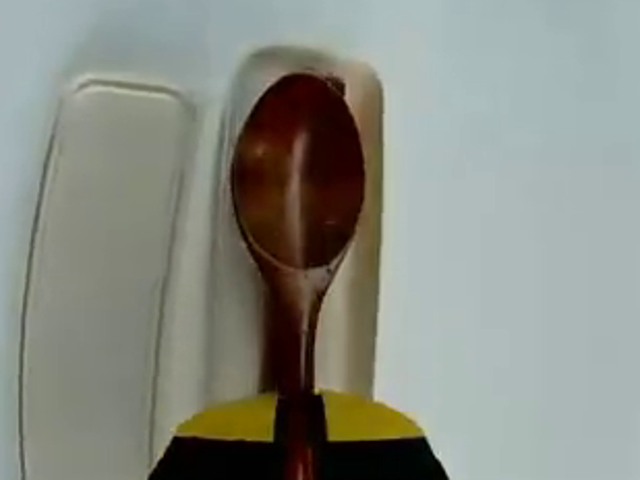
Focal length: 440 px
Looking at this photo, what's the depth of the open cutlery case located at (369, 265), in millimetres? A rough figure will do. Return JSON. Answer: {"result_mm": 146}
distance camera point (388, 286)
In millimetres, please. A rough figure will do. Return JSON. Answer: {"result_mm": 164}
Looking at this photo, would you say point (353, 441) is nearer to the camera than point (554, 170)? Return JSON. Answer: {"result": true}
What depth would a depth sensor at the camera report for the white table located at (516, 131), in millimetres? A rough figure will do. Return JSON. Answer: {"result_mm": 188}
Distance, point (375, 56) to the white table located at (516, 131), in millimetres? A rough figure will do. Return JSON. Answer: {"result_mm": 76}
the depth at point (618, 282), in millimetres? A rough figure will do. Return JSON. Answer: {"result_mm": 201}
What's the depth to point (481, 170), in millimetres? A rough figure will do. Return JSON. Answer: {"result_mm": 180}
Depth reading at point (375, 56), in millimetres? A rough figure will do. Return JSON. Answer: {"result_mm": 171}
